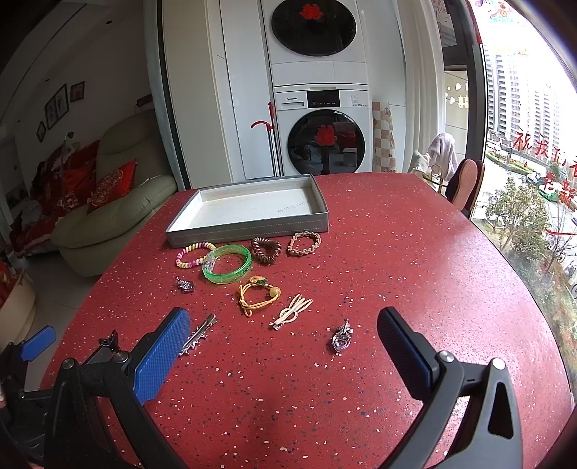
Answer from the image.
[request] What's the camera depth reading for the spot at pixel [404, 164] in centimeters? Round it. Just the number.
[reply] 119
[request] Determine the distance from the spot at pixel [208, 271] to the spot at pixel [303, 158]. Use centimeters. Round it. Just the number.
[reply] 121
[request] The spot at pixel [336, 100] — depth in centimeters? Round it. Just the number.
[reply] 109
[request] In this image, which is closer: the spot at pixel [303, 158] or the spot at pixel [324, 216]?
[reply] spot at pixel [324, 216]
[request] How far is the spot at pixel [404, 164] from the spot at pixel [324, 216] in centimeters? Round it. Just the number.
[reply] 120
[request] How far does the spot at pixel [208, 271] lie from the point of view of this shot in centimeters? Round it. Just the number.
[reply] 29
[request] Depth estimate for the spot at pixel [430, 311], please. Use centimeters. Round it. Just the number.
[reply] 21
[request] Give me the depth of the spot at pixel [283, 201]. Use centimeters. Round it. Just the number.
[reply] 48
